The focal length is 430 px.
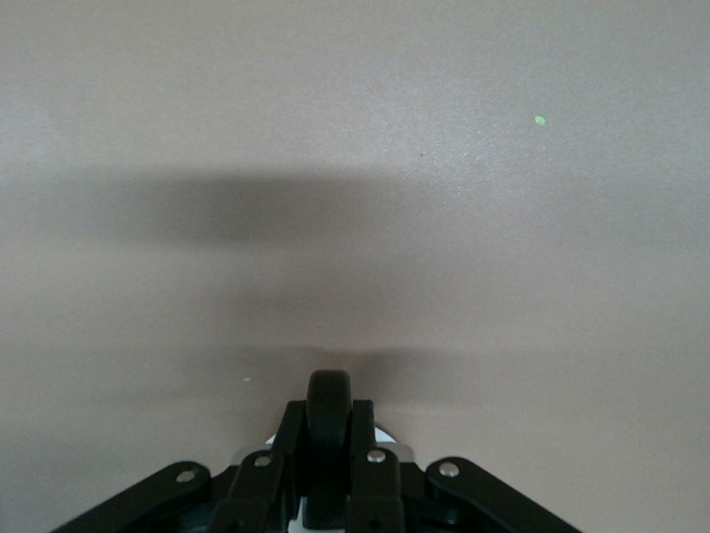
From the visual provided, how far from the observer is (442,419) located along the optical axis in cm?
21.4

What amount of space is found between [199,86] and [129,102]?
0.102 ft

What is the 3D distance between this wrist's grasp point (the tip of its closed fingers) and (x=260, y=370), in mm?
58

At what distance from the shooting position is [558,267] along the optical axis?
198 millimetres

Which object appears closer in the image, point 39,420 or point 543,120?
point 543,120

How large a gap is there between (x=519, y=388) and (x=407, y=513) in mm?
124

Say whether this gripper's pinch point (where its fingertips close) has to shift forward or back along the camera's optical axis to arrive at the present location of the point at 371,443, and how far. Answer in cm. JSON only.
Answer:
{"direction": "back", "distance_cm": 3.6}

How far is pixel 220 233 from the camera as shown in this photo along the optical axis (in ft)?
0.64

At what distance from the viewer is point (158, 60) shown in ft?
0.58

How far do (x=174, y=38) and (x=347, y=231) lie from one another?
0.354 ft

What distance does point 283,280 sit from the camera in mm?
199

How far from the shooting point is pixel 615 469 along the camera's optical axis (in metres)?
0.22

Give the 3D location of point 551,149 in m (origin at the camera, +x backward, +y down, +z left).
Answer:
(-0.187, -0.052, -0.085)

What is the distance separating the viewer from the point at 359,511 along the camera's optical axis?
8.9 centimetres

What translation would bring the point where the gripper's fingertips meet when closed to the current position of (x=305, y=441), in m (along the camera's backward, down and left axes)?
(0.021, -0.002, 0.007)

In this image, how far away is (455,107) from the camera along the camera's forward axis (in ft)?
0.60

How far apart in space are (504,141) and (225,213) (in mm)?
127

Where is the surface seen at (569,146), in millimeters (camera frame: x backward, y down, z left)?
(-186, -53, -93)

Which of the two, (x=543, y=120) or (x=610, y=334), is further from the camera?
(x=610, y=334)

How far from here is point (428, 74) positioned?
0.18 meters

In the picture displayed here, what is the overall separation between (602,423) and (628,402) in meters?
0.02

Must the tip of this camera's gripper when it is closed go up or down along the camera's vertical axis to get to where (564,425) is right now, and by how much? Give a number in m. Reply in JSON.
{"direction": "down", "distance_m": 0.020}

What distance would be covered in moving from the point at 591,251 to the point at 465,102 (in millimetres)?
89

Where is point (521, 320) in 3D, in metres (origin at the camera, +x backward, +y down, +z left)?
(-0.203, 0.025, -0.078)
